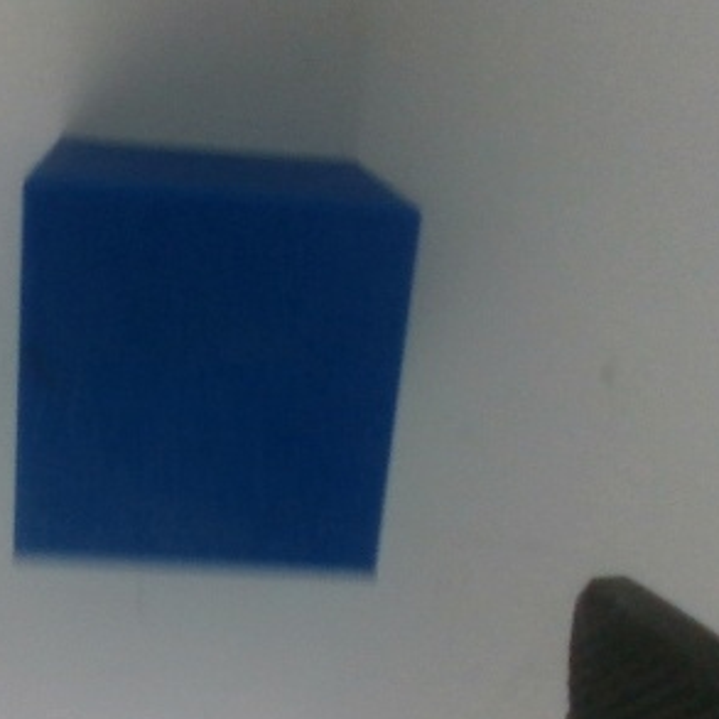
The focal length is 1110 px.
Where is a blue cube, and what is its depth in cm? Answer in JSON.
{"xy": [217, 263], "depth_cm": 13.5}
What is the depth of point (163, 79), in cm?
17.6
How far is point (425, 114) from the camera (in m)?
0.18
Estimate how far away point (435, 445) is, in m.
0.20
